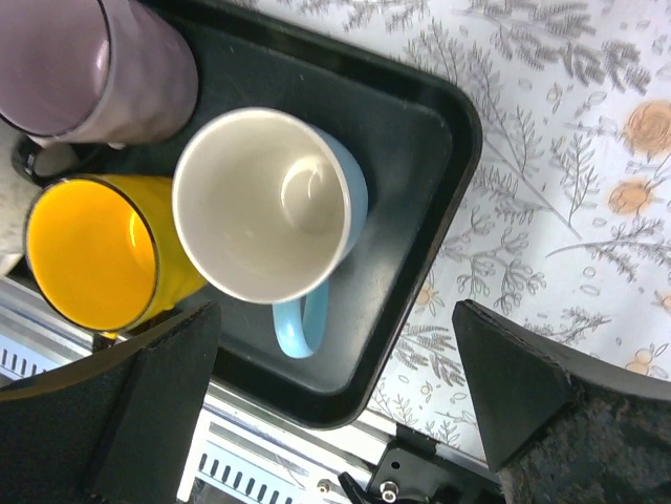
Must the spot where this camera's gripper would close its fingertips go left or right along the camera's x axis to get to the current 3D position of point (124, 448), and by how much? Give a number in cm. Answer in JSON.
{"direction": "left", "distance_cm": 4.3}

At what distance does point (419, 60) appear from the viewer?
24.5cm

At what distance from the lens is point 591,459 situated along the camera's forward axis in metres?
0.068

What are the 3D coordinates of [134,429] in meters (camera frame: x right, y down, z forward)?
(-0.044, 0.037, 0.087)

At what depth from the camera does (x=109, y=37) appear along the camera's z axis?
19.3 centimetres

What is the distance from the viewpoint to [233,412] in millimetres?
324

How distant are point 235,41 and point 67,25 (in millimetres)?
99

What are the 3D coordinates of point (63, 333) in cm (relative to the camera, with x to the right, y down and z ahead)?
(-23.4, 6.5, 34.5)

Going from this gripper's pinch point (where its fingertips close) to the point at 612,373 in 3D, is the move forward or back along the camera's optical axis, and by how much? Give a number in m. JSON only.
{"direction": "back", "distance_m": 0.070}

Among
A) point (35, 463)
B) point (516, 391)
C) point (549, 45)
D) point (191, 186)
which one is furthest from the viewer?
point (549, 45)

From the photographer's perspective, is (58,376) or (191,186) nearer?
(58,376)

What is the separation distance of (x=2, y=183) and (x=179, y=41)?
0.136 m

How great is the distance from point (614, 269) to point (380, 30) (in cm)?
20.1

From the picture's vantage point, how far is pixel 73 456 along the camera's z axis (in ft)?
0.221

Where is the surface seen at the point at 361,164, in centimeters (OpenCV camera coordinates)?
(1.4, -5.9, 26.5)

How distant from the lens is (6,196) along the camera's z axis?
0.242 m

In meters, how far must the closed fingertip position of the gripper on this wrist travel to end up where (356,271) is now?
0.130

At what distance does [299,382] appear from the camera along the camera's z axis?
304mm

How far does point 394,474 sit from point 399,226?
7.06 inches

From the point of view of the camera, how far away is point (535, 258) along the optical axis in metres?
0.253

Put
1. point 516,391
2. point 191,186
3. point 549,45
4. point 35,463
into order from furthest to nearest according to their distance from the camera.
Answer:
point 549,45, point 191,186, point 516,391, point 35,463

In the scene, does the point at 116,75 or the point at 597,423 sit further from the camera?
the point at 116,75

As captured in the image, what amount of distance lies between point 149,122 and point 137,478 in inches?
8.44

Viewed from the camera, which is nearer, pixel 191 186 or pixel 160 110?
pixel 191 186

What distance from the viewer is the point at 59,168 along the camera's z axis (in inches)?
10.03

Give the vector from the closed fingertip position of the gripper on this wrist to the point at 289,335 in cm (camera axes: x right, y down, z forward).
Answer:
(-2.2, 1.8, 4.2)

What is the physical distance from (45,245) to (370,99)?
0.693 ft
